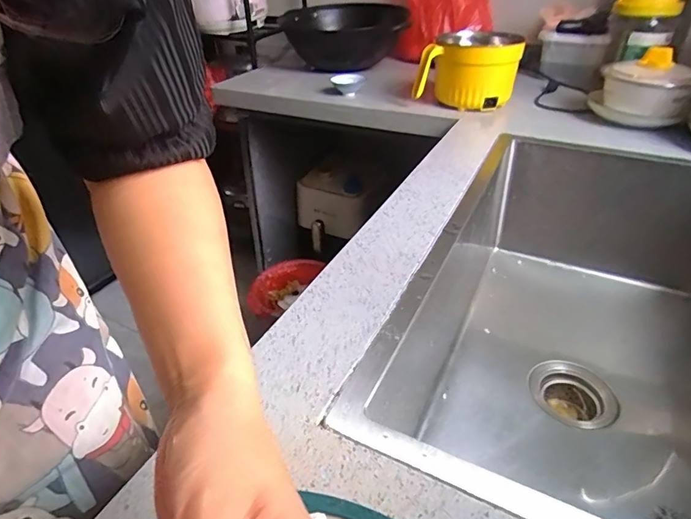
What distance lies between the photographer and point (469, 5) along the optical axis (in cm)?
112.2

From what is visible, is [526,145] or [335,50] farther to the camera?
[335,50]

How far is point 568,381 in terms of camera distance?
62.7 cm

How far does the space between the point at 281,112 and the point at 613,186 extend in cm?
68.1

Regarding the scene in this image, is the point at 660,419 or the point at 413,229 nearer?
the point at 413,229

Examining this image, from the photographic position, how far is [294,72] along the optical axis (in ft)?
4.102

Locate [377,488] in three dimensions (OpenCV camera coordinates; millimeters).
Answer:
(20, 143, 283)

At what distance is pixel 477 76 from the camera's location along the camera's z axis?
2.849 feet

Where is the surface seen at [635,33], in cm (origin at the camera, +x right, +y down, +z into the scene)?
(65.2, -50.8, 104.7)

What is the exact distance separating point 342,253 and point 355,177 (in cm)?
82.5

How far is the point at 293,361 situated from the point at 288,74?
43.67 inches

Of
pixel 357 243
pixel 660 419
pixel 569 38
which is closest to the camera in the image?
pixel 357 243

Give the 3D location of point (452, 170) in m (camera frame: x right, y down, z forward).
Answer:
(0.156, -0.130, 0.666)

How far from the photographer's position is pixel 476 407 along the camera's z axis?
0.582 meters

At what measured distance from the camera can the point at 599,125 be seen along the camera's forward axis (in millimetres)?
857

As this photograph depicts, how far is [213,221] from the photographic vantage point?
0.974 feet

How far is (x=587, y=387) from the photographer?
0.622 meters

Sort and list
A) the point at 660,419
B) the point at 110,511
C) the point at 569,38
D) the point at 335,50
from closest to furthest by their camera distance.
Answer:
the point at 110,511, the point at 660,419, the point at 569,38, the point at 335,50

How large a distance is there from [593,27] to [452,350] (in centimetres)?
100.8

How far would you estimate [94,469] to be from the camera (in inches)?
15.88

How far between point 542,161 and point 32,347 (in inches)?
30.06

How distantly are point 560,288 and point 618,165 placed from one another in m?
0.212

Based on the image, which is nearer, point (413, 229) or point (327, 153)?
point (413, 229)
